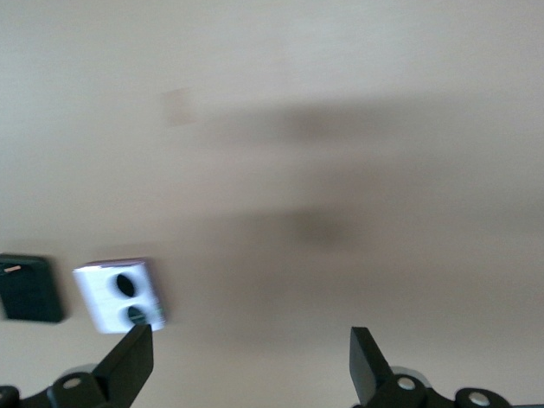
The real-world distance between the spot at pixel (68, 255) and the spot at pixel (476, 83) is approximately 426 mm.
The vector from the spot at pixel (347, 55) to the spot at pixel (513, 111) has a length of 137 mm.
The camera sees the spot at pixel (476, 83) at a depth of 255 mm.
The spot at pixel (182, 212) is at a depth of 330 mm.
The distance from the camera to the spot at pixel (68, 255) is 370 mm.
